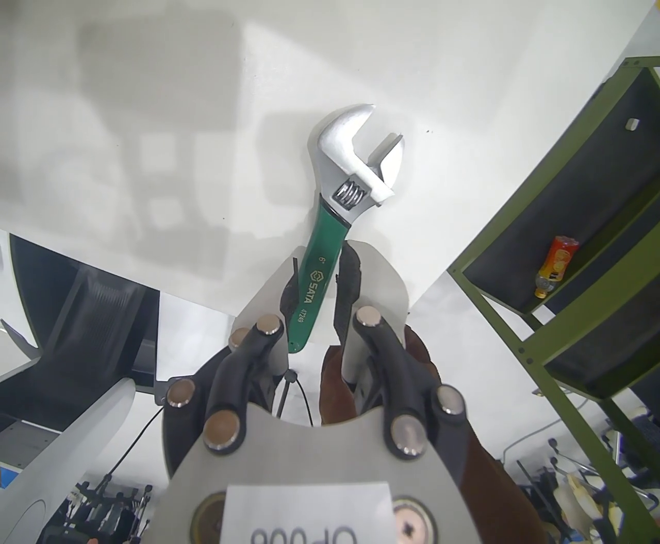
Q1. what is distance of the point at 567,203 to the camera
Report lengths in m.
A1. 0.600

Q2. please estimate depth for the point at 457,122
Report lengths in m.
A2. 0.103

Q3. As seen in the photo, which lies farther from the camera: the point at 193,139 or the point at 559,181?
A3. point at 559,181

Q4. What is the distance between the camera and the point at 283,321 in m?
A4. 0.090

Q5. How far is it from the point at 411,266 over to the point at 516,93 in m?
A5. 0.094

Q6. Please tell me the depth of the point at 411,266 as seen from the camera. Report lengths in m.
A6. 0.146

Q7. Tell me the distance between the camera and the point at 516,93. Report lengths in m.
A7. 0.096

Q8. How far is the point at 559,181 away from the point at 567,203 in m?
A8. 0.084

